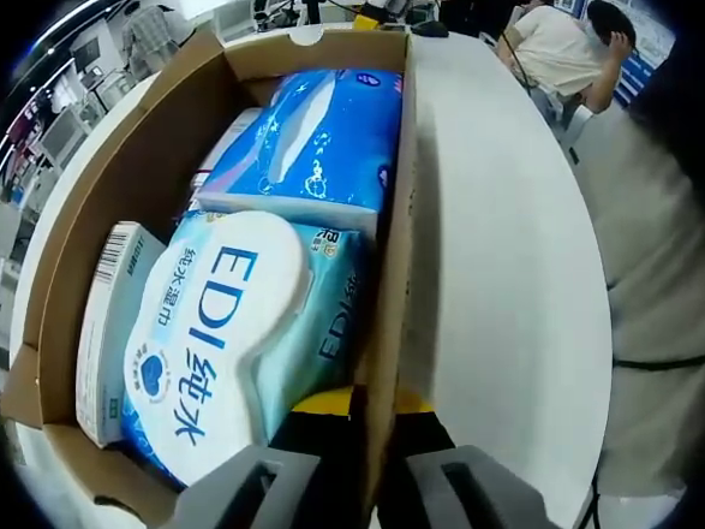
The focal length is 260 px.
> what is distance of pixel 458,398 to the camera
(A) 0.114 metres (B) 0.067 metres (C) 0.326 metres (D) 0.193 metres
(A) 0.114 metres
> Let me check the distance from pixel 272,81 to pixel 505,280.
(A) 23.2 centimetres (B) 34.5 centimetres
(A) 23.2 centimetres
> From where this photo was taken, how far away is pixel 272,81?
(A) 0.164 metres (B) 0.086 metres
(A) 0.164 metres
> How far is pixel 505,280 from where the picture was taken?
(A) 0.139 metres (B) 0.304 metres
(A) 0.139 metres
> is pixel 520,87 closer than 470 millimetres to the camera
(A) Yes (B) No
(A) Yes
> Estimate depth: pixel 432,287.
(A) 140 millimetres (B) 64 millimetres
(A) 140 millimetres
